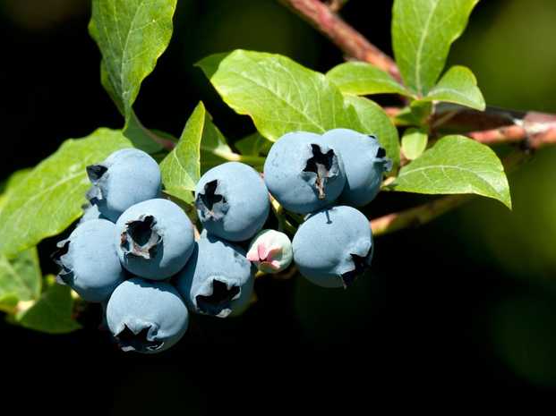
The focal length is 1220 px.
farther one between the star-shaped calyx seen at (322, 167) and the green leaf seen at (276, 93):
green leaf
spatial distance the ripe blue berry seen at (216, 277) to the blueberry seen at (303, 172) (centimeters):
2.5
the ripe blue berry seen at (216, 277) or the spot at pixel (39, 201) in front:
ripe blue berry seen at (216, 277)
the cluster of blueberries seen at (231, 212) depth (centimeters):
21.8
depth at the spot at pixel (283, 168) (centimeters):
22.2
